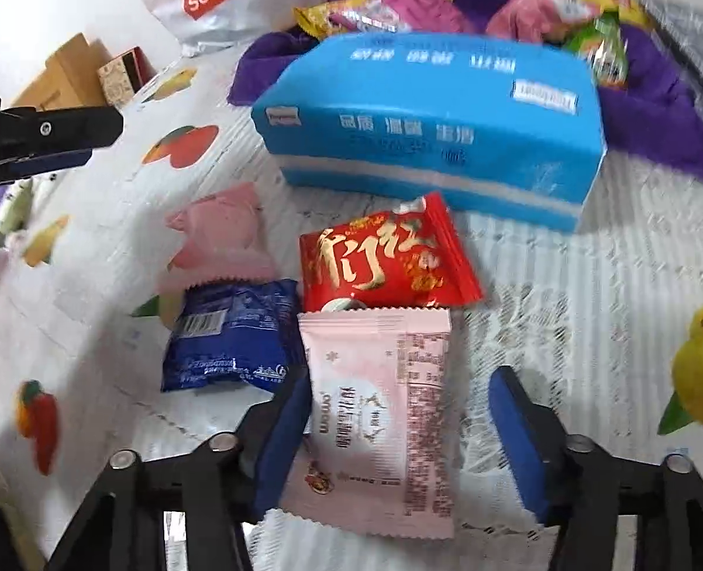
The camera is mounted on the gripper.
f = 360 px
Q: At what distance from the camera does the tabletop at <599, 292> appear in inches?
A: 4.9 inches
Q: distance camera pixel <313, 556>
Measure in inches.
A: 4.0 inches
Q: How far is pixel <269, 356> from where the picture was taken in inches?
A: 4.8 inches
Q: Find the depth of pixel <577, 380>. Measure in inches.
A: 4.3 inches
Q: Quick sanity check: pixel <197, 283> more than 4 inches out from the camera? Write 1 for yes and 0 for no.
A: 1
